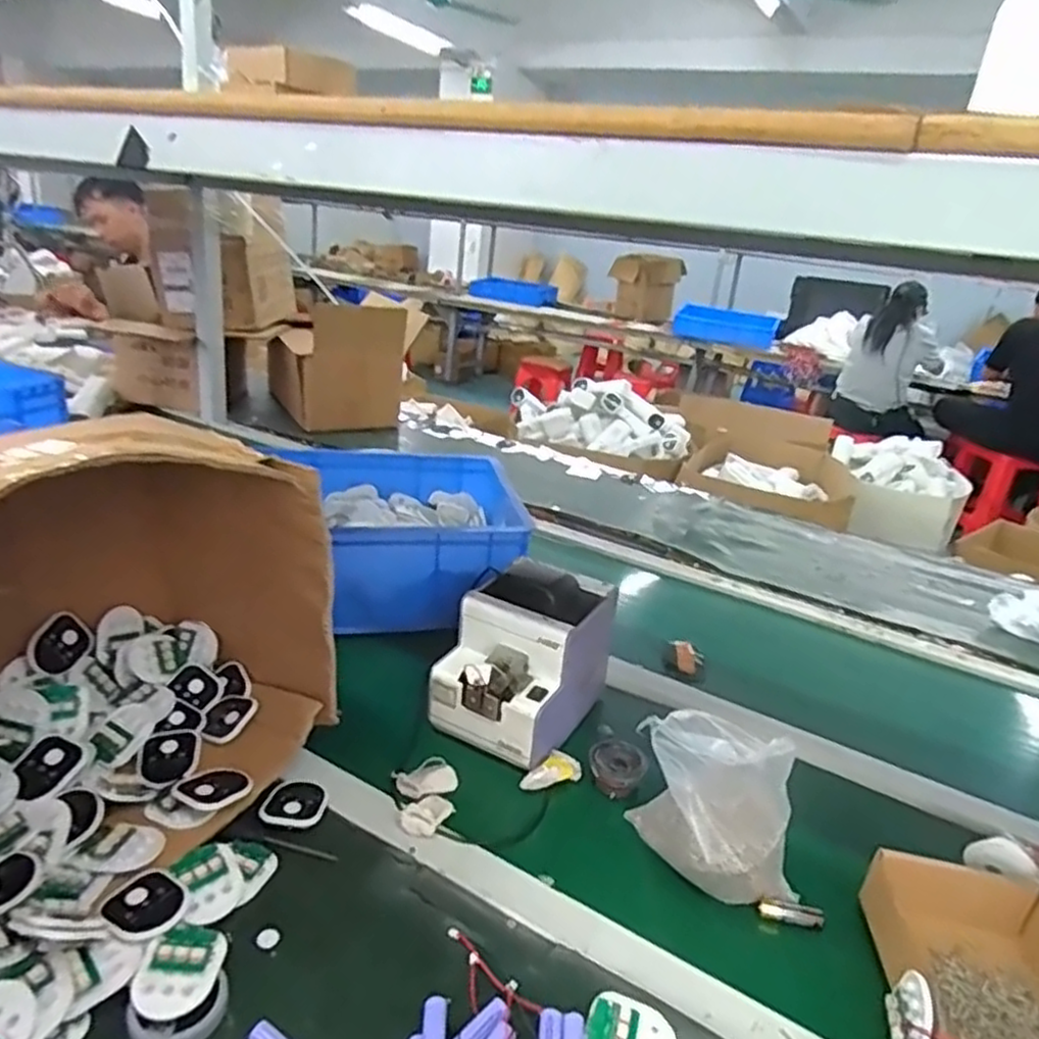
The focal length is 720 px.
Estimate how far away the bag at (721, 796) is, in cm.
57.8
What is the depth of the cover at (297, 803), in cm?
62.0
